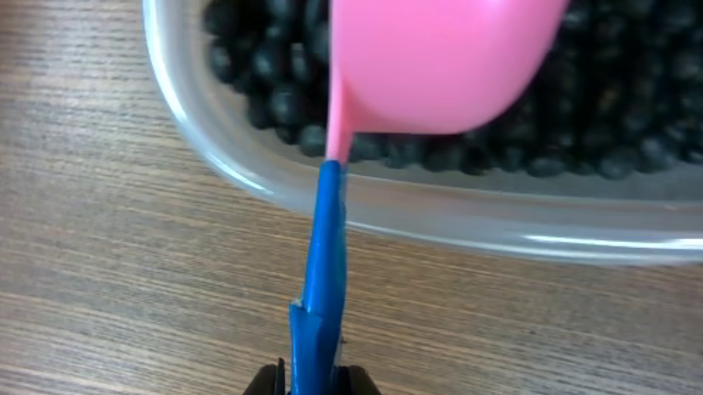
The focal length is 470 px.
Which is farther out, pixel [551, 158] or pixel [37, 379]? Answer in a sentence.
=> Of the two, pixel [551, 158] and pixel [37, 379], the farther is pixel [37, 379].
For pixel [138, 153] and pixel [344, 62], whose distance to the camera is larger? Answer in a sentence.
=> From the camera's viewpoint, the farther of pixel [138, 153] and pixel [344, 62] is pixel [138, 153].
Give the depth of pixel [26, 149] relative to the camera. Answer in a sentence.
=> In camera coordinates, pixel [26, 149] has a depth of 17.9 centimeters.
